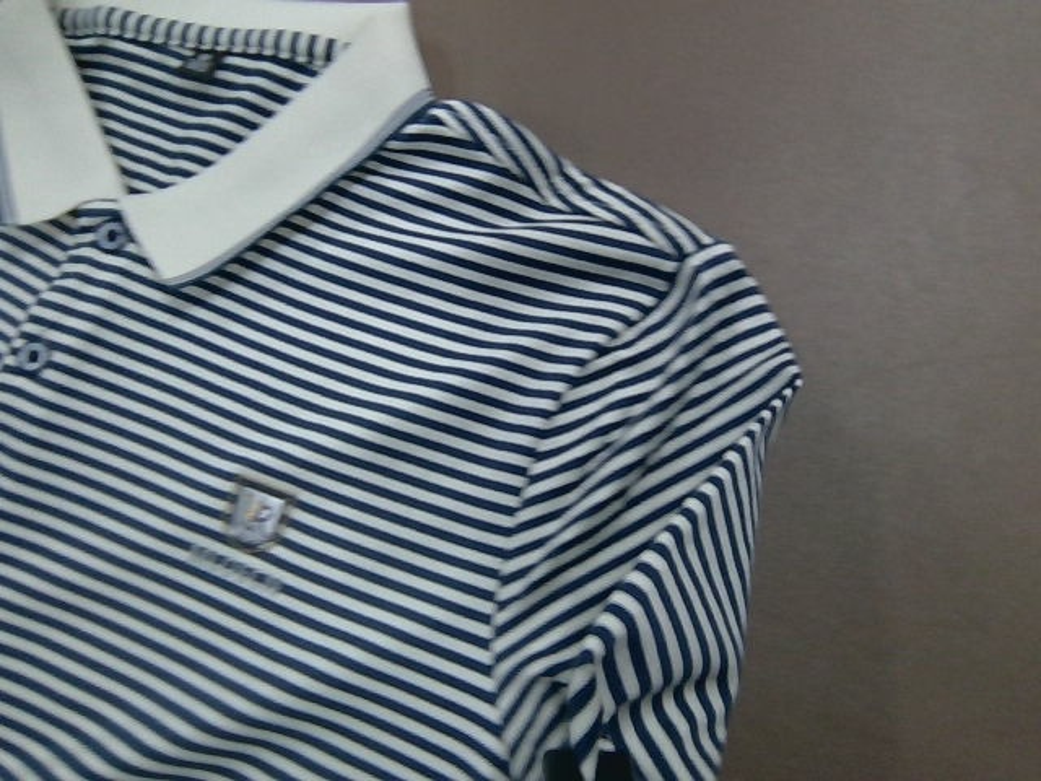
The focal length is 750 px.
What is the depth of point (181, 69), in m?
0.29
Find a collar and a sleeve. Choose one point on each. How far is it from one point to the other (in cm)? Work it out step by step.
Collar: at (56, 158), depth: about 28.1 cm
Sleeve: at (623, 602), depth: about 17.2 cm
Offset in the image plane: about 24.0 cm
Depth offset = 28.1 - 17.2 = 10.9 cm
Distance = sqrt(offset in the image plane^2 + depth offset^2) = sqrt(24.0^2 + 10.9^2) = 26.4 cm
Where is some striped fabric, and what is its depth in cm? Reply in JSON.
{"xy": [505, 383], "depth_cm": 23.2}
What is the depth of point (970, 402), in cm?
21.3
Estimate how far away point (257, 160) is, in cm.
26.8
